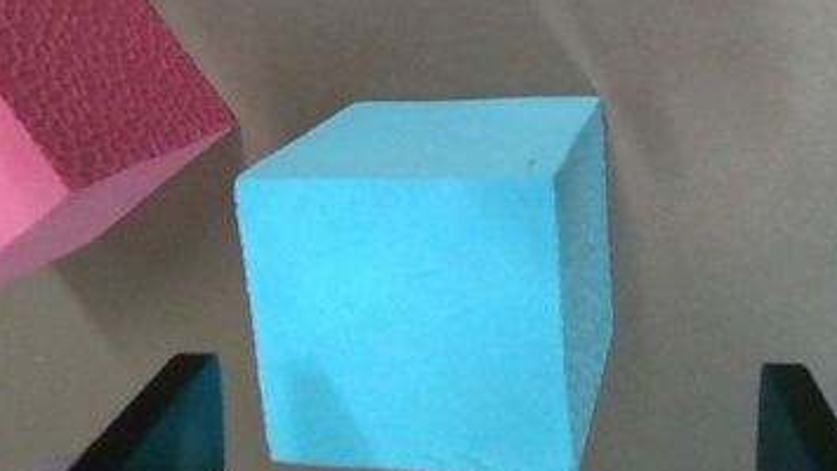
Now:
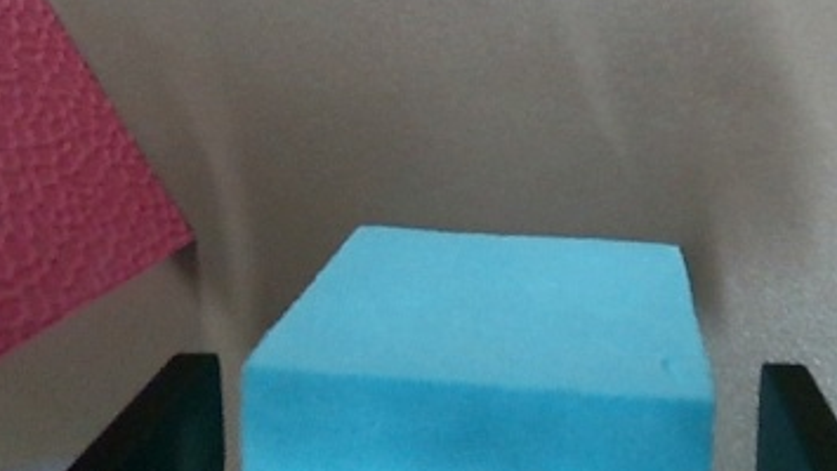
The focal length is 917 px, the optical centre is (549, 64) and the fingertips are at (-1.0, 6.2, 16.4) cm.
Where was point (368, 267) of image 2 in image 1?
[349, 123]
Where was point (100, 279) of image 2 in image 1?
[158, 145]
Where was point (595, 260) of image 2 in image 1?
[527, 112]
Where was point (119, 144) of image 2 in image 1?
[173, 55]
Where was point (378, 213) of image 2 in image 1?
[371, 93]
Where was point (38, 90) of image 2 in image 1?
[108, 16]
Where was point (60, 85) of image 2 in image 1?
[125, 13]
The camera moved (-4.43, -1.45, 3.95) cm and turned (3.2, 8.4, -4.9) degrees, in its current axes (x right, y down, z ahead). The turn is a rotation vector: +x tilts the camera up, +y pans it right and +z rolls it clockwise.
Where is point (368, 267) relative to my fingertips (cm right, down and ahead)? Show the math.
In image 1: (349, 123)
Lens distortion: small
Without the rotation = (349, 123) rotated by (-3.2, -8.4, 4.9) degrees = (194, 154)
Disparity in x = 194 − 368 = -174 px
Pixels from centre = 194 − 549 = -355 px
Depth = (focal length × move right − pixels from centre × move ahead) / disparity = (917 × (-4.43) − (-355) × 3.95) / (-174) = (-4062.31 − (-1402.25)) / (-174) = -2660.06 / (-174) = 15.3 cm
Right of the camera = (x − centre x) × depth / focal length = (368 − 549) × 15.3 / 917 = -3.0 cm
Down from the camera = (y − centre y) × depth / focal length = (267 − 64) × 15.3 / 917 = 3.4 cm
Offset = (right, down, depth) − fingertips = (-3.0, 3.4, 15.3) − (-1.0, 6.2, 16.4) = (-2.0, -2.8, -1.1) cm
Would closing now pinch that exact spot? no
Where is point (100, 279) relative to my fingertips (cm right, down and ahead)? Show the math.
In image 1: (158, 145)
Lens distortion: small
Without the rotation = (158, 145) rotated by (-3.2, -8.4, 4.9) degrees = (-24, 163)
Disparity in x = -24 − 100 = -124 px
Pixels from centre = -24 − 549 = -573 px
Depth = (focal length × move right − pixels from centre × move ahead) / disparity = (917 × (-4.43) − (-573) × 3.95) / (-124) = (-4062.31 − (-2263.35)) / (-124) = -1798.96 / (-124) = 14.5 cm
Right of the camera = (x − centre x) × depth / focal length = (100 − 549) × 14.5 / 917 = -7.1 cm
Down from the camera = (y − centre y) × depth / focal length = (279 − 64) × 14.5 / 917 = 3.4 cm
Offset = (right, down, depth) − fingertips = (-7.1, 3.4, 14.5) − (-1.0, 6.2, 16.4) = (-6.1, -2.8, -1.9) cm
Would closing now pinch that exact spot? no
